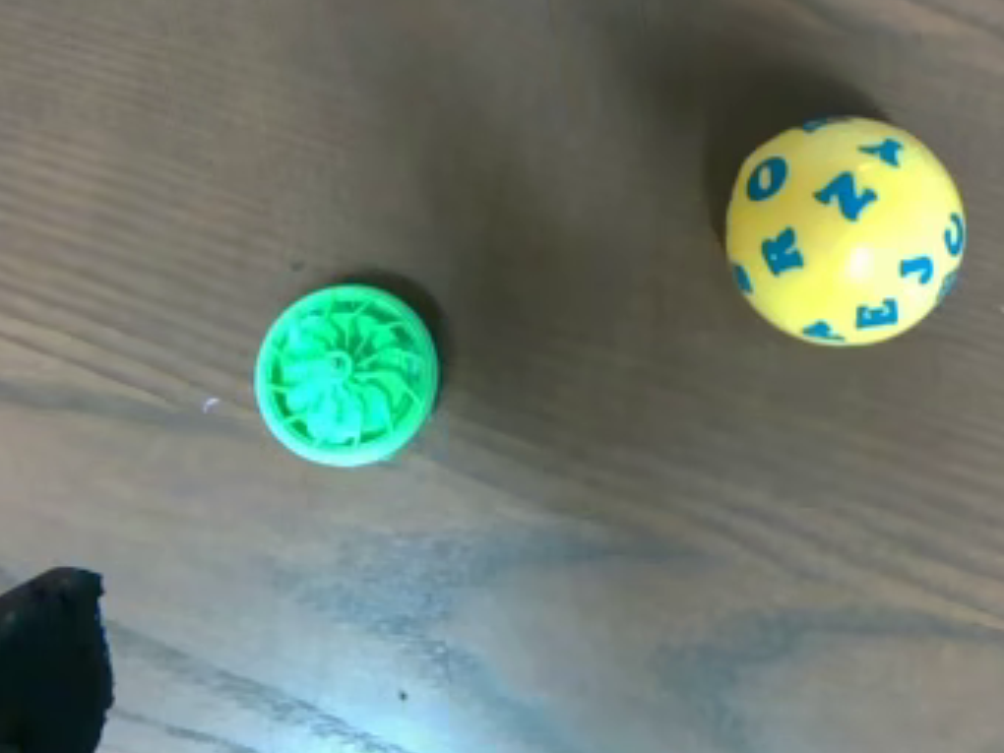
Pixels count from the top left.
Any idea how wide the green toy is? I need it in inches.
2.0in
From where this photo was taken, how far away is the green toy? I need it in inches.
10.7in
